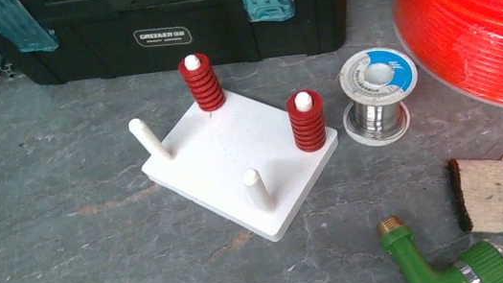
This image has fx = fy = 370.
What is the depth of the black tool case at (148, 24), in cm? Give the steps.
Real size ~ 30.4 cm
Edges: (41, 24), (345, 24)
Size in pixels = 345 - 41 = 304 px
Depth = focal length * real size / size in pixels = 370 * 30.4 / 304 = 37.0 cm
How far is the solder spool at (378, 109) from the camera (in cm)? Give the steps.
Real size ~ 8.6 cm
Edges: (378, 48), (378, 145)
Size in pixels = 145 - 48 = 97 px
Depth = focal length * real size / size in pixels = 370 * 8.6 / 97 = 32.8 cm
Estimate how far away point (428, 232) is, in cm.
31.0
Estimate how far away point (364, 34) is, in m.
0.43
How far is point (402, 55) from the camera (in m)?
0.32
